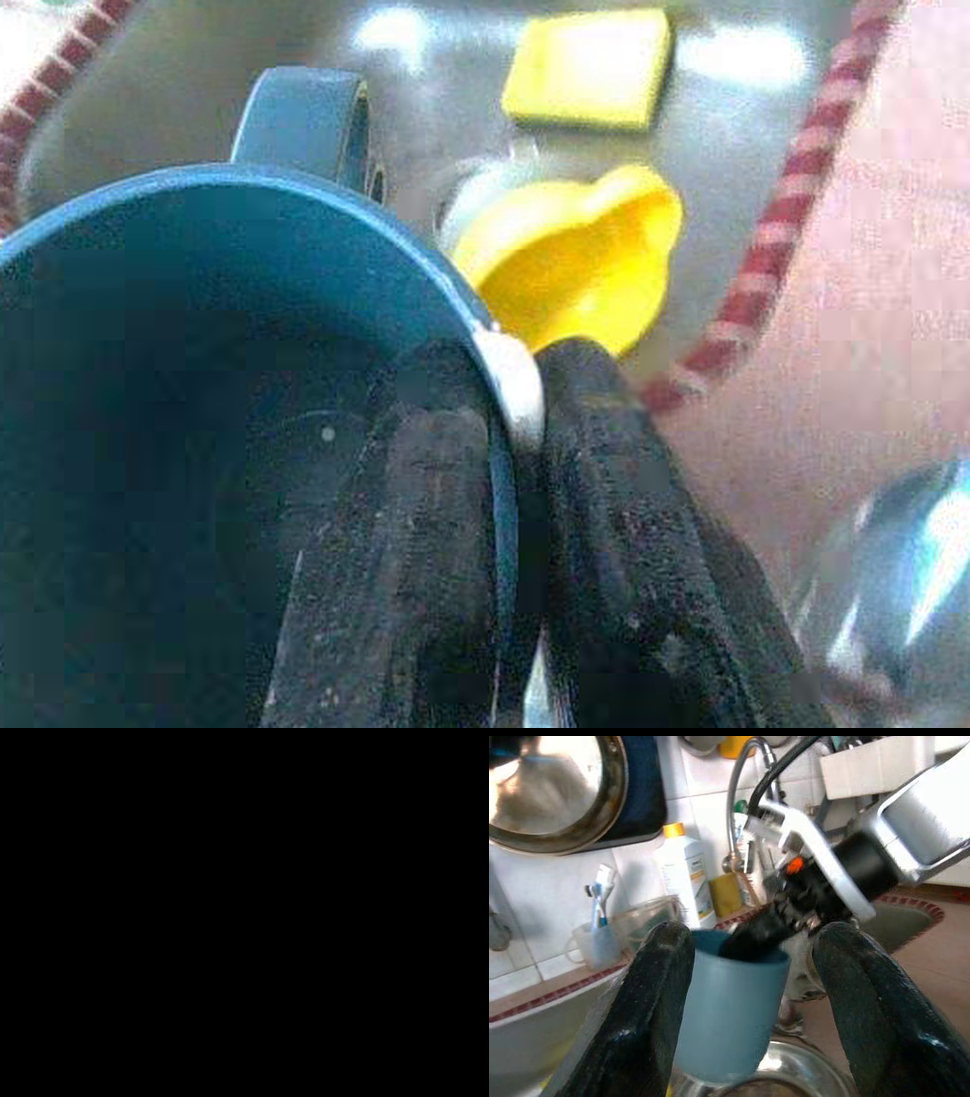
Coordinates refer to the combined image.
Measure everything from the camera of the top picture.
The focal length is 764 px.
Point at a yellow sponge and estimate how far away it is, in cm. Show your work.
Pixel: (588, 67)
Edges: (513, 62), (668, 71)
Size in pixels = √((668 - 513)² + (71 - 62)²) = 155 px
Physical size ≈ 9.6 cm
Distance = focal length × physical size / size in pixels = 764 × 9.6 / 155 = 47.3 cm
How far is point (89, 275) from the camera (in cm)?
8.1
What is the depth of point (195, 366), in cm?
11.3
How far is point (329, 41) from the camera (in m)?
0.549
